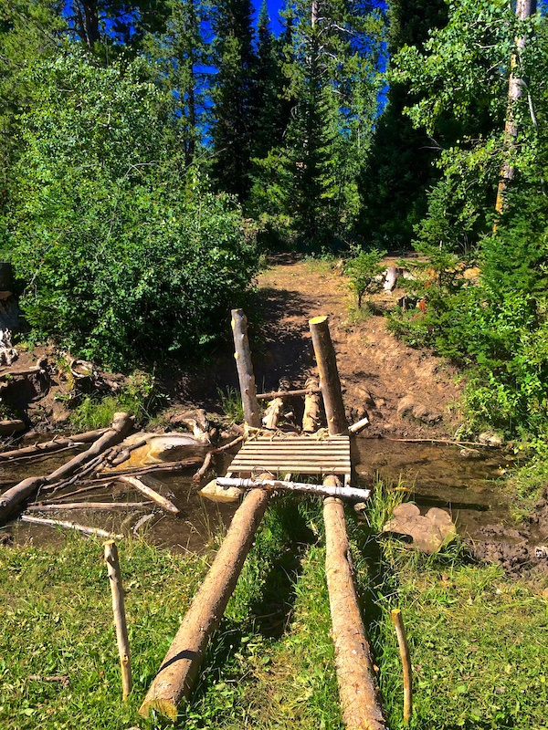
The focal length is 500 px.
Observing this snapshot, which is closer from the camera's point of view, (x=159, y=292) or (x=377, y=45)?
(x=159, y=292)

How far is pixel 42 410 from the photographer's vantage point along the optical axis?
873cm

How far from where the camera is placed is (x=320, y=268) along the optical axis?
1469 centimetres

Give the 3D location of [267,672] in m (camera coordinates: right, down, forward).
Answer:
(-0.05, 2.24, 3.62)

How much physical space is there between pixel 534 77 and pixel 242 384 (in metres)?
7.07

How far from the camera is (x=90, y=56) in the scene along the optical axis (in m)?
12.6

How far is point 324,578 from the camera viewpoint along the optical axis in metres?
4.35

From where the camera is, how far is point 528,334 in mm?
6828

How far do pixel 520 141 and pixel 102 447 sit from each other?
8.67 m

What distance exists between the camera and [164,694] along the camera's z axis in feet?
9.80

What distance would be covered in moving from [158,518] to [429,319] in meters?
5.85

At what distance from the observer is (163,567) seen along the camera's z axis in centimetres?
489

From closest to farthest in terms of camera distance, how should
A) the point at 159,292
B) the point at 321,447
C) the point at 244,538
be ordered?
the point at 244,538, the point at 321,447, the point at 159,292

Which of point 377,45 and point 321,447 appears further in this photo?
point 377,45

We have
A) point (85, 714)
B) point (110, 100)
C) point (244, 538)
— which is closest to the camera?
point (85, 714)

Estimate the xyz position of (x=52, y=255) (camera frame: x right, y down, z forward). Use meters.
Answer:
(-3.86, -1.90, 8.67)

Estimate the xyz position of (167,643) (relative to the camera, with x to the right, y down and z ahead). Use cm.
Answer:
(-80, 209, 373)

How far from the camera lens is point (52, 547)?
17.2ft

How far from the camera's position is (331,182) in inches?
724

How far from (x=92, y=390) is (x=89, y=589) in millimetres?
4926

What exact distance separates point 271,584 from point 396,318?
6.64 meters

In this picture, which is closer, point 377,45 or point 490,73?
point 490,73

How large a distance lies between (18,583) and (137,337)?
513 centimetres
